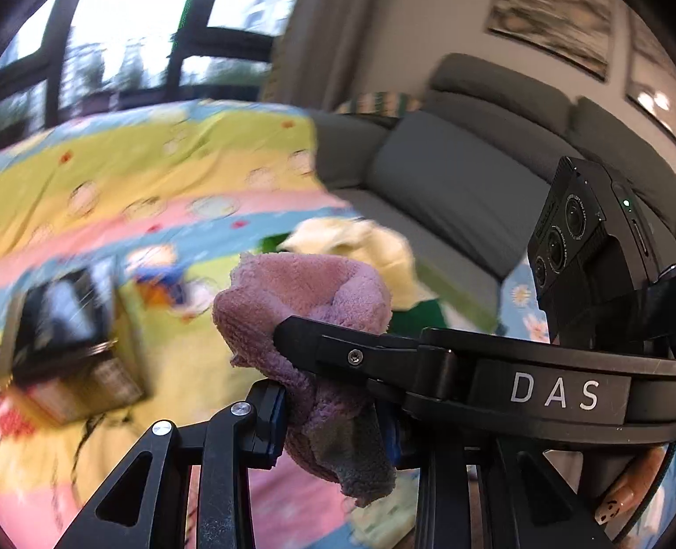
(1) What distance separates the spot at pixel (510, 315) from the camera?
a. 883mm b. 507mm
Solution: b
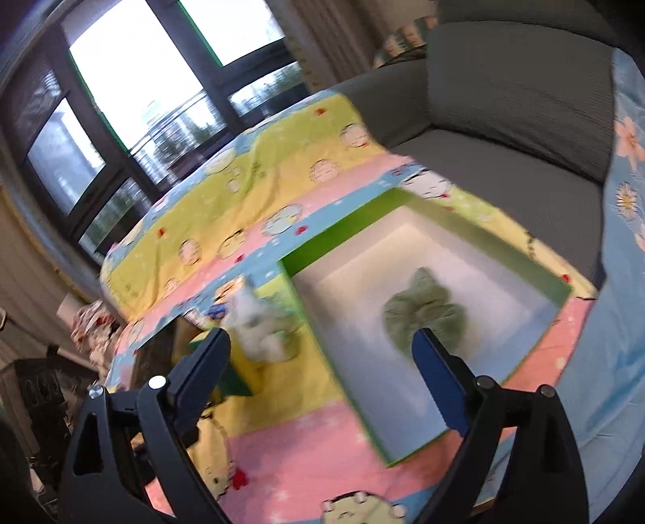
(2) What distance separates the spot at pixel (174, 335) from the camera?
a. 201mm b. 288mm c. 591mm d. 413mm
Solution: b
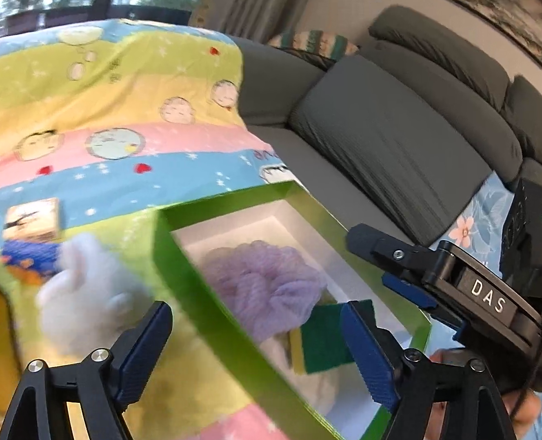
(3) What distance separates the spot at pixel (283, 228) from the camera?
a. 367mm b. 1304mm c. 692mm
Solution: a
